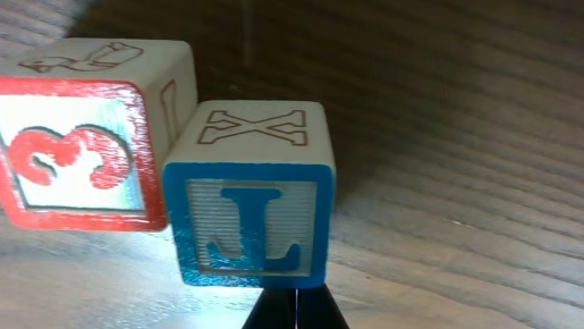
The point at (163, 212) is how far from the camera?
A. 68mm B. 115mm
A. 68mm

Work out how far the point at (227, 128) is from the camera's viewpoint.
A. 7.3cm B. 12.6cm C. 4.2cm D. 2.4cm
A. 7.3cm

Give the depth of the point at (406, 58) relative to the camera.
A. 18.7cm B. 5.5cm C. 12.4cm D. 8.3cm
D. 8.3cm

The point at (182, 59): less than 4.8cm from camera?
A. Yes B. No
B. No

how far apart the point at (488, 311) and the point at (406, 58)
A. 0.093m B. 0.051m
A. 0.093m

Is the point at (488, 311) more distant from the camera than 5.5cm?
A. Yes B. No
A. Yes

